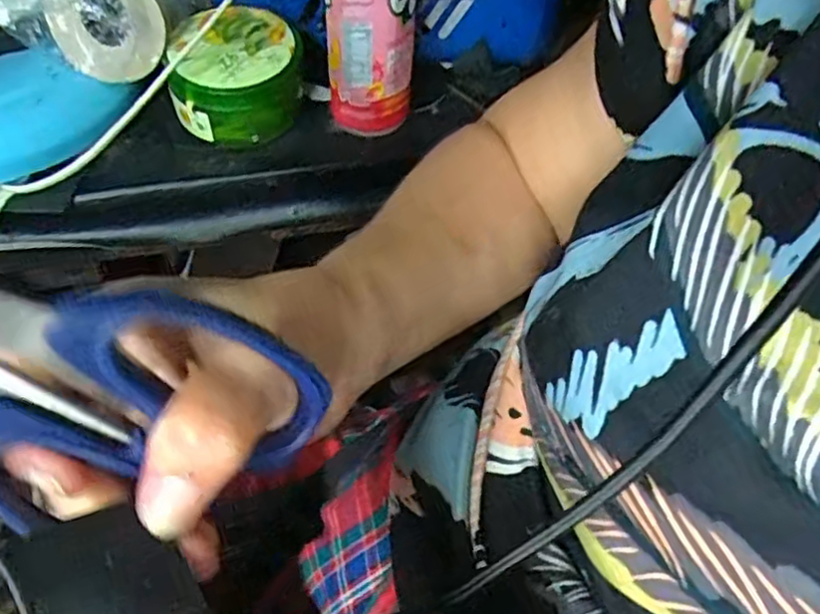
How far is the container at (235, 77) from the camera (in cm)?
51.7
